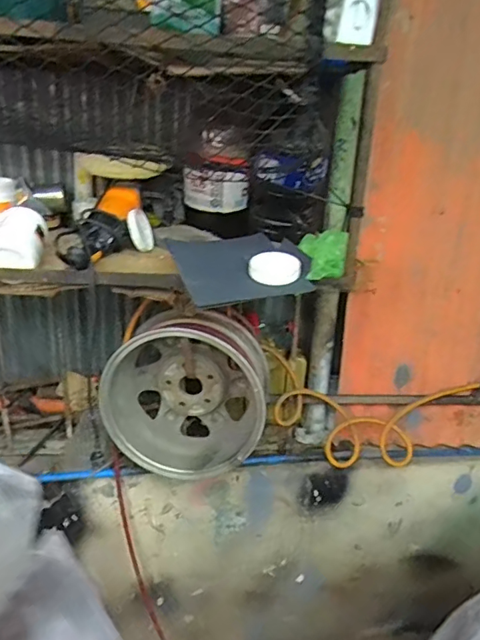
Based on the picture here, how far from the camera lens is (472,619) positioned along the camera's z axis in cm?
92.9

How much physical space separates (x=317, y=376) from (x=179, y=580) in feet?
2.321

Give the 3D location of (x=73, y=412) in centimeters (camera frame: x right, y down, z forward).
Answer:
(-45.6, 25.3, 138.1)

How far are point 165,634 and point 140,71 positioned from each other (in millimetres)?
1466

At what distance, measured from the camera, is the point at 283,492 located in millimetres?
1388

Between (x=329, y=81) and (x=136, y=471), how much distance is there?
1075 millimetres

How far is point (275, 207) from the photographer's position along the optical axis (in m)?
1.213

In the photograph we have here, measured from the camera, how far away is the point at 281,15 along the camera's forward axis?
0.869 m

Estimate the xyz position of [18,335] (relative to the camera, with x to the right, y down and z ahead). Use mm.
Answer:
(-650, 44, 1479)

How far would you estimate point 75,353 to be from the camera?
4.942 feet

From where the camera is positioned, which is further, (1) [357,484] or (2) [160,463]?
(1) [357,484]

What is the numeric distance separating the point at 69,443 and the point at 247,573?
2.121 ft

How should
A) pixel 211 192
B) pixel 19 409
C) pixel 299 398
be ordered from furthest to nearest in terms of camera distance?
pixel 19 409 → pixel 299 398 → pixel 211 192

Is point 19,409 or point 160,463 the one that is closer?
point 160,463

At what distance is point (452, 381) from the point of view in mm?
1452

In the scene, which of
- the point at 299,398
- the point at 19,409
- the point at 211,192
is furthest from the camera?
the point at 19,409

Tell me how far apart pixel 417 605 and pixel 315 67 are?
5.243 feet

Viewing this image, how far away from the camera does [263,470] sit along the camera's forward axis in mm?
1357

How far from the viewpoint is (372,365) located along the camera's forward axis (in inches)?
56.07

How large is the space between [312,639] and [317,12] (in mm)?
1659

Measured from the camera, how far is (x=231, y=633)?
151.4 cm

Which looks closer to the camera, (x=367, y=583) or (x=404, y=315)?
(x=404, y=315)

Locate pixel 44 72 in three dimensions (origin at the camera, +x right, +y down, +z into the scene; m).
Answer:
(-0.316, -0.399, 0.813)
